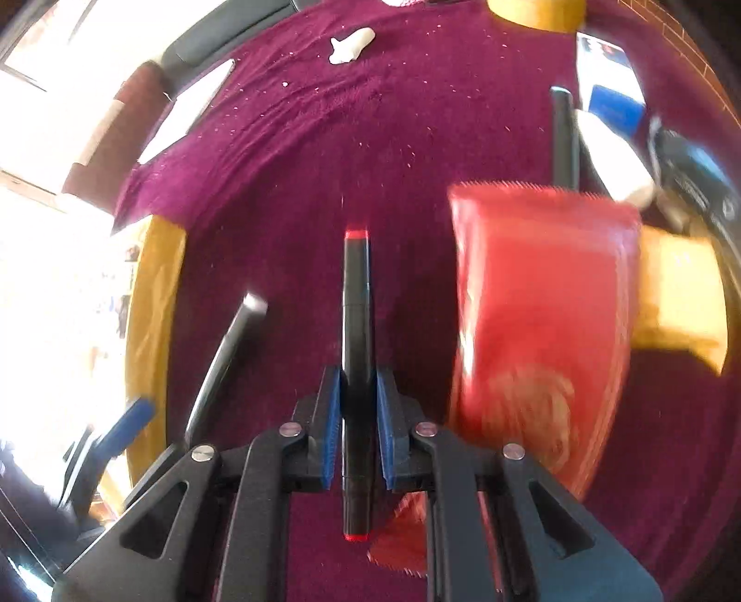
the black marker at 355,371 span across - 12 mm
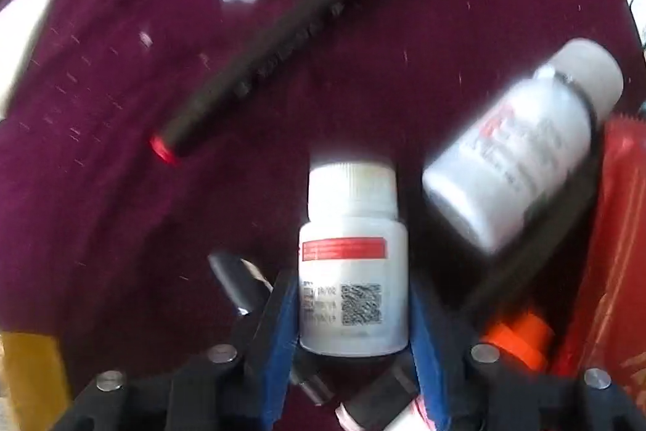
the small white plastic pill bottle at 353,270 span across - 32 mm
